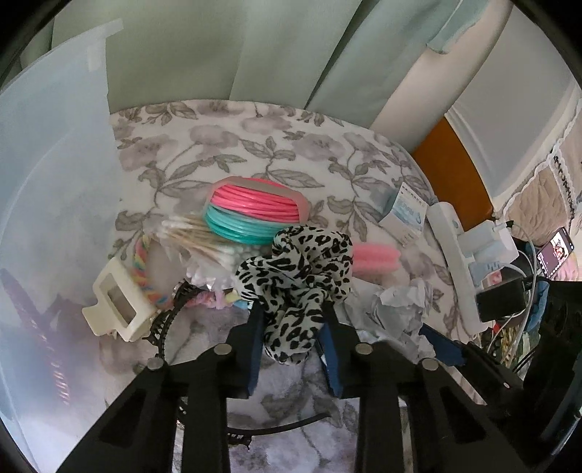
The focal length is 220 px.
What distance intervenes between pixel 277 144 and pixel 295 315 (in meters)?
0.210

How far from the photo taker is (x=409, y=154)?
0.355 meters

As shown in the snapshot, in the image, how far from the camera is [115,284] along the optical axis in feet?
0.378

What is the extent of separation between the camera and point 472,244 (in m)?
0.204

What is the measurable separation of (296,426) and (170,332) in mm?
114

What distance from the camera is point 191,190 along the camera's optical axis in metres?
0.189

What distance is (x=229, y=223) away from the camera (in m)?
0.121

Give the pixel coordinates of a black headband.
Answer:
(254,429)

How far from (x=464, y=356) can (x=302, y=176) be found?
23.0 centimetres

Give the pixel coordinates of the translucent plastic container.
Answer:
(47,226)

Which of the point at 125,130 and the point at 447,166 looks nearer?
the point at 125,130

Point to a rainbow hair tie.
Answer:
[143, 269]

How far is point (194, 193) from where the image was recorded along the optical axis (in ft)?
0.619

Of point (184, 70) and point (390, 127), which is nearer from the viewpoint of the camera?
point (184, 70)

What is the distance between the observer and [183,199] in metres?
0.183

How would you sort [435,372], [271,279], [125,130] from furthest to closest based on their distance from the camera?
[125,130] > [271,279] > [435,372]

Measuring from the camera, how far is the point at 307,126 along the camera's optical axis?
0.279 metres

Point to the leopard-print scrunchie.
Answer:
[298, 269]

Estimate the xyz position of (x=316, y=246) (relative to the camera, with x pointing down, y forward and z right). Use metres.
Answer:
(-0.002, 0.123, 0.015)

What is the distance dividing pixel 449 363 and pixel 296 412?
0.406 ft

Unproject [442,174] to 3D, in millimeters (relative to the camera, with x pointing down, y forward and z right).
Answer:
(-118, 276, 239)
